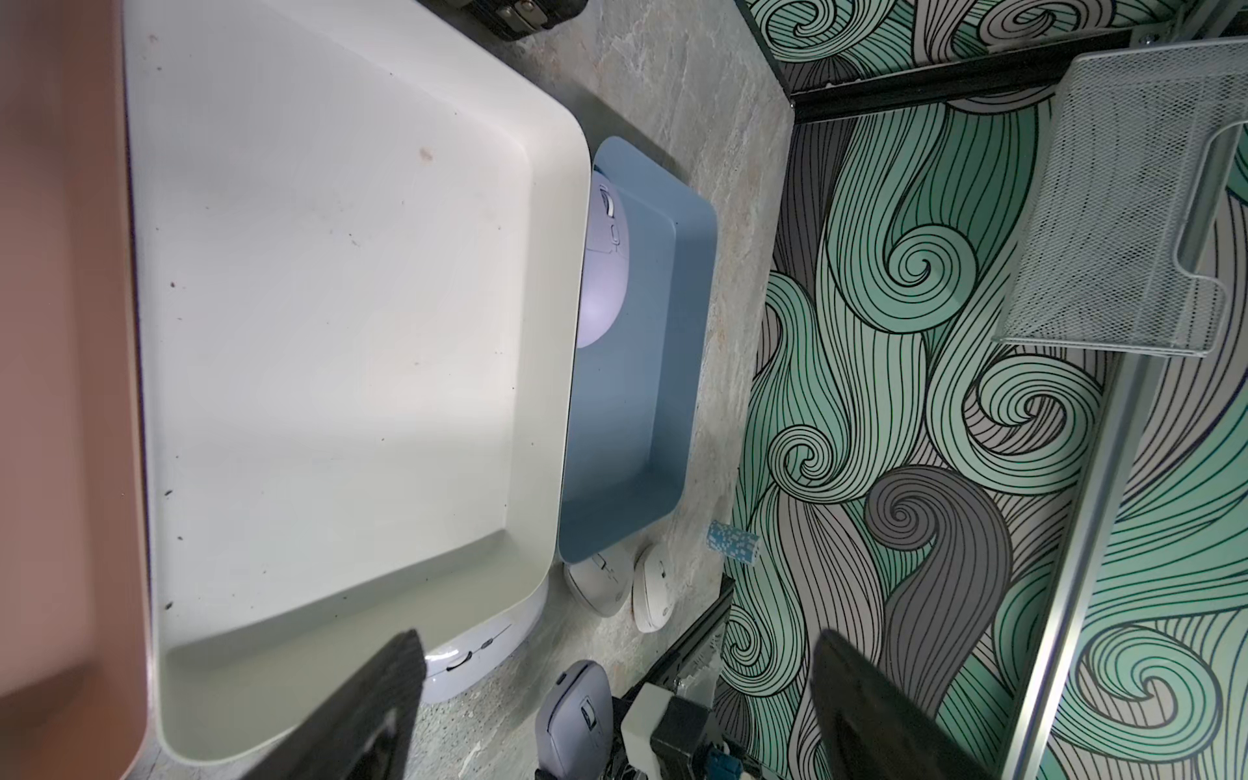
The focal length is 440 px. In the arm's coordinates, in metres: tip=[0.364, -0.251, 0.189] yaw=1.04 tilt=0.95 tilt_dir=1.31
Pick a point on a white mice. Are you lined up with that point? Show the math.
White mice: at (652, 578)
Going straight down, the gripper lands at: (302, 459)
Gap right in the image ~ 0.286 m
Gap up in the image ~ -0.216 m
Image right, in the arm's axes = (cos(yaw), sin(yaw)) = (cos(1.04), sin(1.04)) = (0.506, 0.862)
Image up, in the arm's axes = (-sin(yaw), cos(yaw)) = (-0.862, 0.506)
Move = gap right * image right + gap up * image up = 0.286 * (0.506, 0.862) + (-0.216) * (-0.862, 0.506) = (0.331, 0.137) m
Target = tip + move = (0.364, -0.251) + (0.331, 0.137) = (0.695, -0.114) m
Length of the move = sqrt(0.331**2 + 0.137**2) = 0.358 m
Lined up (within 0.02 m)? 0.358 >= 0.02, so no
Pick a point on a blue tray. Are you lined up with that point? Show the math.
Blue tray: at (634, 372)
Going straight down, the gripper lands at: (302, 459)
Gap right in the image ~ 0.265 m
Gap up in the image ~ -0.005 m, after correcting for the viewing angle (in raw pixels, the point is above the landing spot)
Image right, in the arm's axes = (cos(yaw), sin(yaw)) = (cos(1.04), sin(1.04)) = (0.506, 0.862)
Image up, in the arm's axes = (-sin(yaw), cos(yaw)) = (-0.862, 0.506)
Move = gap right * image right + gap up * image up = 0.265 * (0.506, 0.862) + (-0.005) * (-0.862, 0.506) = (0.138, 0.226) m
Target = tip + move = (0.364, -0.251) + (0.138, 0.226) = (0.502, -0.025) m
Length of the move = sqrt(0.138**2 + 0.226**2) = 0.265 m
Lined up (within 0.02 m)? 0.265 >= 0.02, so no
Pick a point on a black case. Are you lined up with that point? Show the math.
Black case: at (517, 25)
Going straight down, the gripper lands at: (302, 459)
Gap right in the image ~ 0.108 m
Gap up in the image ~ 0.187 m
Image right, in the arm's axes = (cos(yaw), sin(yaw)) = (cos(1.04), sin(1.04)) = (0.506, 0.862)
Image up, in the arm's axes = (-sin(yaw), cos(yaw)) = (-0.862, 0.506)
Move = gap right * image right + gap up * image up = 0.108 * (0.506, 0.862) + 0.187 * (-0.862, 0.506) = (-0.107, 0.188) m
Target = tip + move = (0.364, -0.251) + (-0.107, 0.188) = (0.257, -0.063) m
Length of the move = sqrt((-0.107)**2 + 0.188**2) = 0.216 m
Lined up (within 0.02 m)? 0.216 >= 0.02, so no
